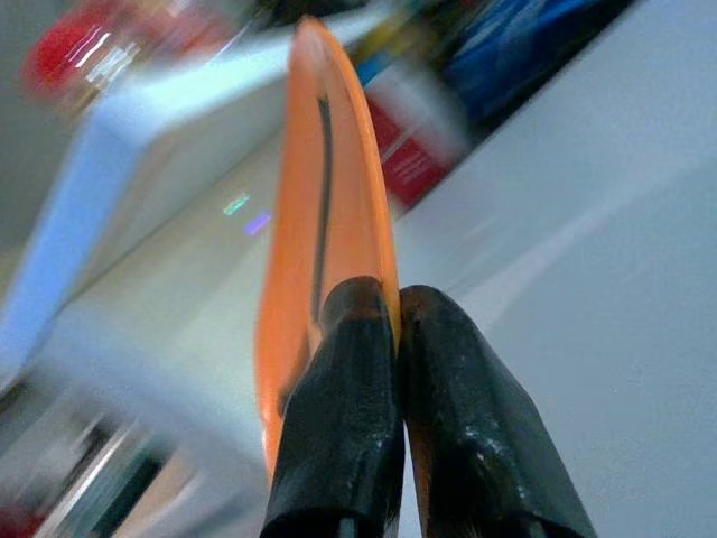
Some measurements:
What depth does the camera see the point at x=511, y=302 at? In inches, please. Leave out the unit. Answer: 12.7
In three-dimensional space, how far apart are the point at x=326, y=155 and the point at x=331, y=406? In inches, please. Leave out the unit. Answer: 4.7
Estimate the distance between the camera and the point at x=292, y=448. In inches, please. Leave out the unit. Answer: 2.4
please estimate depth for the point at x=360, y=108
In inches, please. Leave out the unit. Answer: 4.3
